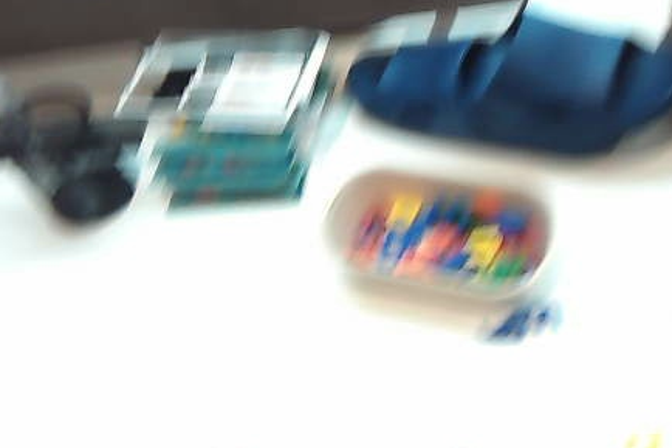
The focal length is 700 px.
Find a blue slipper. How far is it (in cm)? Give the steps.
Pixel: (552, 87)
Endpoints: (509, 145), (529, 15)
Span in the image = √((529 − 509)² + (145 − 15)²) = 132 px
True span ≈ 11.1 cm
Distance = focal length × true span ÷ span in the image = 700 × 11.1 ÷ 132 = 58.9 cm
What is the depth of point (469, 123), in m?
0.630
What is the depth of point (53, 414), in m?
0.542
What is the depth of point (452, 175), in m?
0.587
